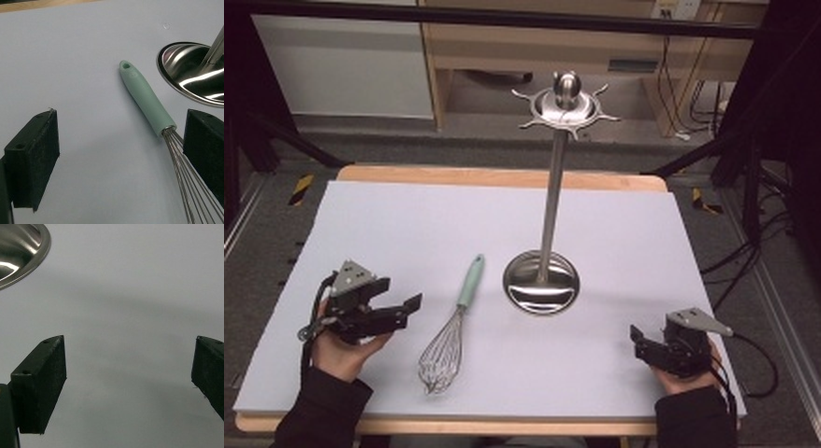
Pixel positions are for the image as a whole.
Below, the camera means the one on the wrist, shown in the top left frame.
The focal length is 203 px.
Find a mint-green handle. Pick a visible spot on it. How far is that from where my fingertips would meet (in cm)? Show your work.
Where the fingertips would meet: pixel (118, 125), depth ≈ 11.4 cm
Mint-green handle: pixel (146, 98), depth ≈ 22.8 cm
Ahead = object depth - fingertip depth = 22.8 - 11.4 = 11.4 cm
Right of the fingertips ≈ 4.1 cm
Down from the fingertips ≈ -2.3 cm
Total distance = √(ahead² + right² + down²) = √(11.4² + 4.1² + (-2.3)²) = 12.3 cm
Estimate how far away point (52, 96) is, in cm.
24.3
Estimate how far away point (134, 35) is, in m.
0.348
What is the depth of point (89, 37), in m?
0.329
